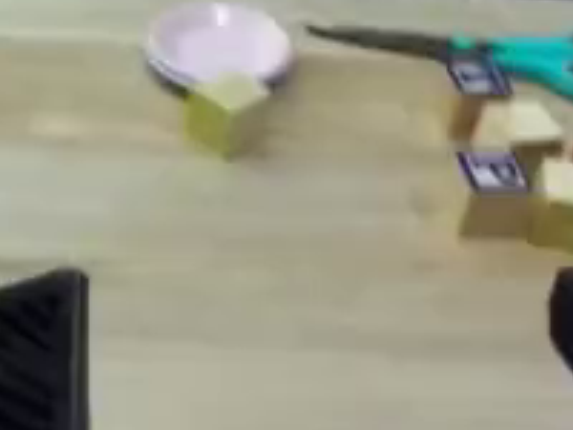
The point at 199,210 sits 50.5 centimetres from the camera.
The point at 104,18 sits 62.5 centimetres from the camera.
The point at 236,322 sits 45.3 centimetres from the camera.
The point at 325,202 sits 52.3 centimetres from the camera.
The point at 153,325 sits 44.4 centimetres from the camera.
